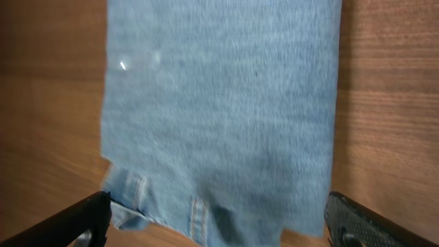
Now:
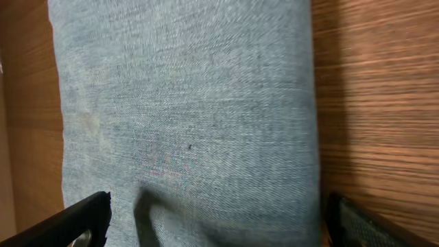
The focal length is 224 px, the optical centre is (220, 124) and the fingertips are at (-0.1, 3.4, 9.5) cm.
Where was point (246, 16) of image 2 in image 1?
out of view
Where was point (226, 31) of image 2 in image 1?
out of view
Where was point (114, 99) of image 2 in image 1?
[182, 40]
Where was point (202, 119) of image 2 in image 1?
[268, 54]
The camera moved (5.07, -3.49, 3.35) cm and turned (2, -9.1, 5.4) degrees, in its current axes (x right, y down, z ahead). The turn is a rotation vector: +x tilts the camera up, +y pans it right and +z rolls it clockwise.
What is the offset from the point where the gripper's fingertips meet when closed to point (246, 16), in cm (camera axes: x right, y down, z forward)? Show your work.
Match in image 1: out of view, so can't triangulate
Depth by eye ≈ 8.1 cm
Right of the camera = (x - centre x) · depth / focal length = (246 - 220) · 8.1 / 224 = 0.9 cm
Down from the camera = (y - centre y) · depth / focal length = (16 - 124) · 8.1 / 224 = -3.9 cm
From the fingertips = (right, down, depth) - fingertips = (0.9, -3.9, 8.1) - (-0.1, 3.4, 9.5) = (1.0, -7.3, -1.4) cm
Between the fingers? no
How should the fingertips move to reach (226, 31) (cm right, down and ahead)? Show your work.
Match in image 1: out of view, so can't triangulate
Depth by eye ≈ 8.4 cm
Right of the camera = (x - centre x) · depth / focal length = (226 - 220) · 8.4 / 224 = 0.2 cm
Down from the camera = (y - centre y) · depth / focal length = (31 - 124) · 8.4 / 224 = -3.5 cm
From the fingertips = (right, down, depth) - fingertips = (0.2, -3.5, 8.4) - (-0.1, 3.4, 9.5) = (0.3, -6.9, -1.1) cm
Between the fingers? no
